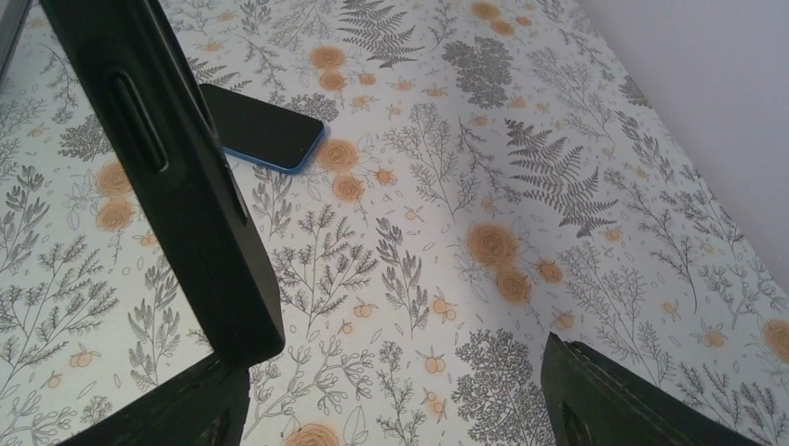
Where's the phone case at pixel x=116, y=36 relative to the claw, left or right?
Hmm, left.
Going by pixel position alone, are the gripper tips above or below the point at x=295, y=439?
The gripper tips appear above the point at x=295, y=439 in the image.
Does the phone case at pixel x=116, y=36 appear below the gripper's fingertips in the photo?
No.
